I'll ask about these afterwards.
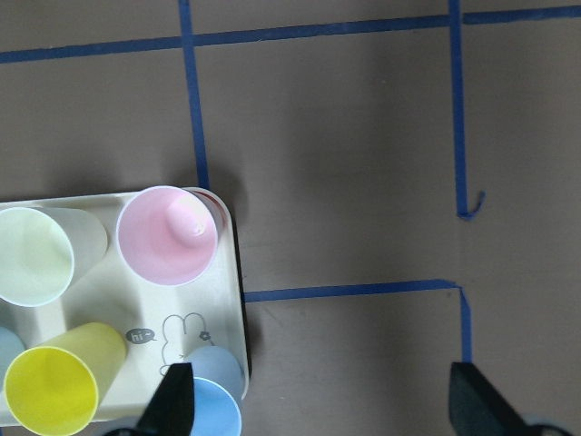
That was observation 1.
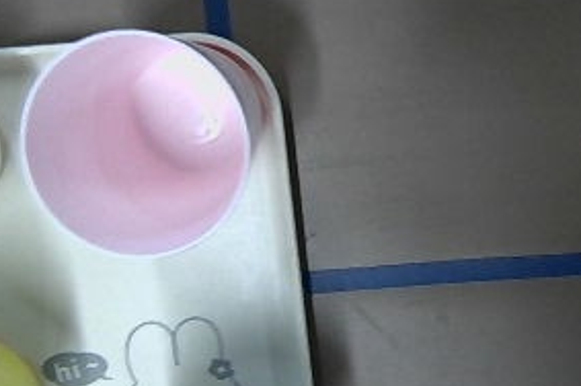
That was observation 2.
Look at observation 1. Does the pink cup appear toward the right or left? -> Left
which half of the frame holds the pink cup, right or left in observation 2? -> Left
